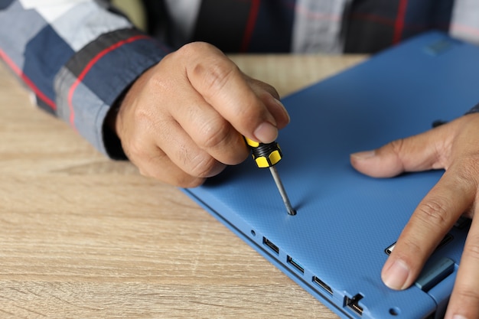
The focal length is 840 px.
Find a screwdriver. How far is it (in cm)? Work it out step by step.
Position in the image: (270, 161)
Edge pixels: (247, 138), (294, 214)
Size in pixels = √((294 − 247)² + (214 − 138)²) = 89 px
Real size ≈ 5.6 cm
Distance = focal length × real size / size in pixels = 840 × 5.6 / 89 = 52.9 cm
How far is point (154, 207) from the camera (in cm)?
59.5
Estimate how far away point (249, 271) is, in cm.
54.2
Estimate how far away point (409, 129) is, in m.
0.63
